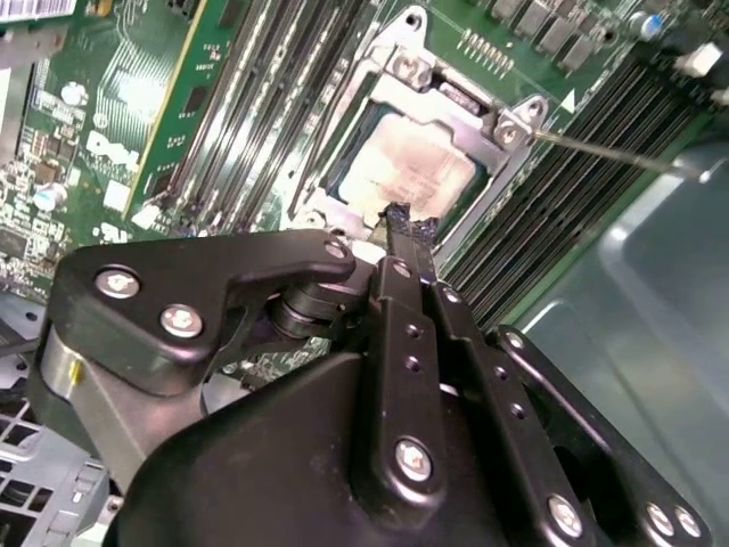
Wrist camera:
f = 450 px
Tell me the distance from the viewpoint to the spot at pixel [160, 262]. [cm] about 8.0cm
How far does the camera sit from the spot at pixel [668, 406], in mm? about 144mm
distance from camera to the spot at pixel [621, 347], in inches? about 6.6in
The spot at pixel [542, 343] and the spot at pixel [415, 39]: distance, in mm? about 139mm
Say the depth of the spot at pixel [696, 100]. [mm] about 155mm
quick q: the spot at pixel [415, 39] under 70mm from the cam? no
